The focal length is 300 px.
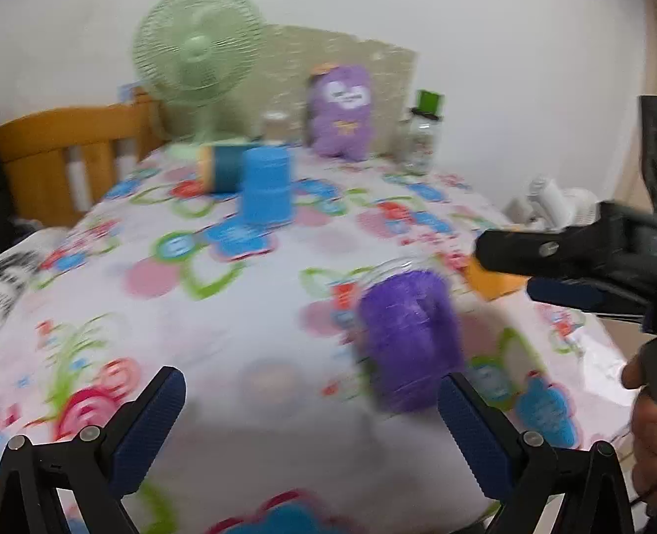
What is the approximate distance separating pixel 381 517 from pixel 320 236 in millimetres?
280

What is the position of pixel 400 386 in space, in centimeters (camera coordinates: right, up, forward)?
(4.1, -6.6, 15.7)

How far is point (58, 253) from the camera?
0.236 m

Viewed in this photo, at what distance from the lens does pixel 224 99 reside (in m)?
0.590

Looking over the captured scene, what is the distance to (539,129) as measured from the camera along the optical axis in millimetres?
721

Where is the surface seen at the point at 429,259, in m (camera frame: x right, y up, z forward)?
(0.118, 0.010, 0.342)

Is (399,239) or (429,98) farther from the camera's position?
(429,98)

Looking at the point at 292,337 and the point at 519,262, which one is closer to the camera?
the point at 519,262

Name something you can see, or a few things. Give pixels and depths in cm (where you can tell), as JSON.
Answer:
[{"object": "purple plush toy", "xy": [344, 111], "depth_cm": 56.5}, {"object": "glass jar", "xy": [423, 143]}, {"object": "dark teal cup", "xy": [225, 167], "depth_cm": 36.9}, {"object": "green fan", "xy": [198, 56], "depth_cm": 35.6}, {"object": "bench", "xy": [232, 333], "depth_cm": 21.0}, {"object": "purple cup", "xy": [410, 338], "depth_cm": 16.4}]

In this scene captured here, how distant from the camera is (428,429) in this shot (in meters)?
0.171

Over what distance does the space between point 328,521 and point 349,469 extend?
1.34 inches

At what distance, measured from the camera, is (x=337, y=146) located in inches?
23.53

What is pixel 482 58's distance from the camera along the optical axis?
58.7cm

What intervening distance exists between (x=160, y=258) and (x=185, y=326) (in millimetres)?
96

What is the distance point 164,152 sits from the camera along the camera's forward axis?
0.523 m

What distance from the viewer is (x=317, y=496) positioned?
128 millimetres

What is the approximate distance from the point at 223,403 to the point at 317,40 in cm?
70.3

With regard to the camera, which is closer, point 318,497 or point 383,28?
point 318,497
